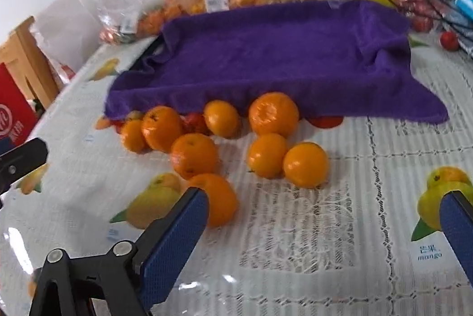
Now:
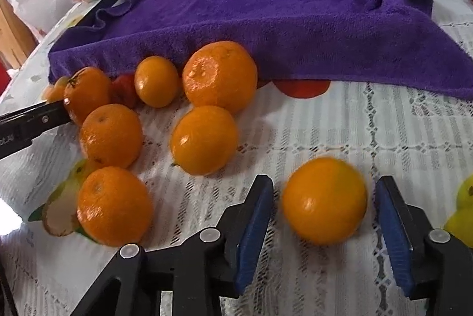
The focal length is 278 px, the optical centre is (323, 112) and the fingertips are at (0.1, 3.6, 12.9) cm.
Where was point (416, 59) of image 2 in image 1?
[399, 99]
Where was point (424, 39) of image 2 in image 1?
[404, 86]
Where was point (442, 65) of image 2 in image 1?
[415, 102]
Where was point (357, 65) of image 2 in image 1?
[360, 106]
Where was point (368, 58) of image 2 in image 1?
[367, 101]
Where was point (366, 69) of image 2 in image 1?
[366, 108]
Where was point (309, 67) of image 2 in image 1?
[329, 108]
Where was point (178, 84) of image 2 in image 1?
[239, 120]
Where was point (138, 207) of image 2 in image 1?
[231, 198]
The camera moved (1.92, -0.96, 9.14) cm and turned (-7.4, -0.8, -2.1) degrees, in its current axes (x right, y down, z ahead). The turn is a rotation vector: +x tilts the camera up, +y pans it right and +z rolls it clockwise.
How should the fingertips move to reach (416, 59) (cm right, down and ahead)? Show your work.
In image 1: (399, 99)
Lens distortion: too large to triangulate
Estimated depth: about 15.7 cm
Right of the camera: about 5.5 cm
Down from the camera: about -3.1 cm
Offset = (right, down, depth) - fingertips = (5.5, -3.1, 15.7) - (0.1, 3.6, 12.9) = (5.4, -6.7, 2.8) cm
Between the fingers? no
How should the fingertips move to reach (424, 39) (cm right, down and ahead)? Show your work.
In image 1: (404, 86)
Lens distortion: too large to triangulate
Estimated depth: about 15.1 cm
Right of the camera: about 5.9 cm
Down from the camera: about -4.2 cm
Offset = (right, down, depth) - fingertips = (5.9, -4.2, 15.1) - (0.1, 3.6, 12.9) = (5.8, -7.8, 2.2) cm
Between the fingers? no
